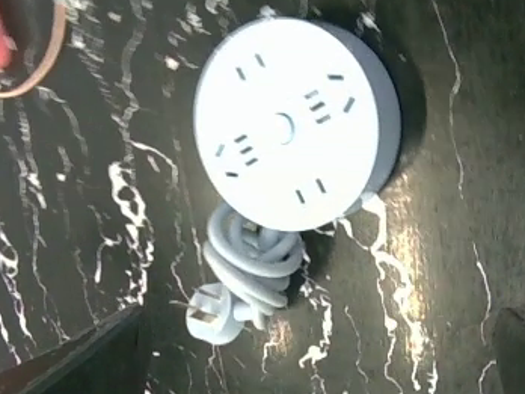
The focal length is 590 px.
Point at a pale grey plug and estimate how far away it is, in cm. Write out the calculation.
Pixel: (213, 317)
Edge pixels: (192, 297), (237, 335)
Size in pixels = √((237 - 192)² + (335 - 297)²) = 59 px
True size ≈ 3.5 cm
Depth = focal length × true size / size in pixels = 590 × 3.5 / 59 = 35.0 cm
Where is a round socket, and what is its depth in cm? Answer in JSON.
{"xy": [297, 126], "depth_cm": 27.7}
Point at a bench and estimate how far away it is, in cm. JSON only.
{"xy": [429, 307], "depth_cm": 31.0}
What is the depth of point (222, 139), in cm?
29.8
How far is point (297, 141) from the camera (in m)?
0.279
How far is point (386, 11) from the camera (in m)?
0.274
